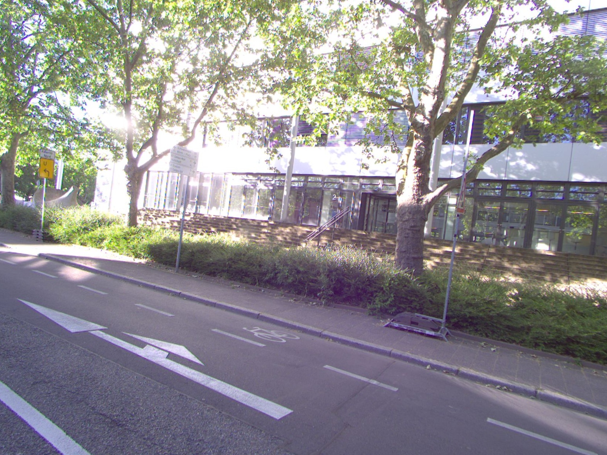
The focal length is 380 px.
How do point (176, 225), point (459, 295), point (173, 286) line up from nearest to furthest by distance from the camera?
1. point (459, 295)
2. point (173, 286)
3. point (176, 225)

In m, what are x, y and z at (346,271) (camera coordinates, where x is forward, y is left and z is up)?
(8.75, -0.98, -0.97)

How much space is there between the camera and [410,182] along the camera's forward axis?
28.9ft

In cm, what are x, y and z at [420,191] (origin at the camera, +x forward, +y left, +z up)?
(875, -263, 79)

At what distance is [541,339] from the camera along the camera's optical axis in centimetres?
685

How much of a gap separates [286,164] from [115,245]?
14.3 m

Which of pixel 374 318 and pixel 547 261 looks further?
pixel 547 261

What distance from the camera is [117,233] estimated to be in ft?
43.3

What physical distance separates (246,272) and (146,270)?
3.13m

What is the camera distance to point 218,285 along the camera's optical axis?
9.98 metres

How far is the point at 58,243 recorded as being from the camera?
14.7 meters

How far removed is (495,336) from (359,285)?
9.12ft

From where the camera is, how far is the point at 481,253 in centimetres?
1481

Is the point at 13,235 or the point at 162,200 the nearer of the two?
the point at 13,235

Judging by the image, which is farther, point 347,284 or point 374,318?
point 347,284

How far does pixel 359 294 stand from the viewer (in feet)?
28.8

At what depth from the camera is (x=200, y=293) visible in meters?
8.71

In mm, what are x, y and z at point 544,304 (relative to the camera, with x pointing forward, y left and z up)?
(7548, -4674, -1448)

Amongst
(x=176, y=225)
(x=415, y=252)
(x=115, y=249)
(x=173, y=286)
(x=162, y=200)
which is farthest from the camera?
(x=162, y=200)

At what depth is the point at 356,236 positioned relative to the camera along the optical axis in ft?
58.1

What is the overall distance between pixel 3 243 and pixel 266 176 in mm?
16083

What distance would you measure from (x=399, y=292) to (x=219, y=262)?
5.18m

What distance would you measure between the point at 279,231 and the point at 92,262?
9368mm
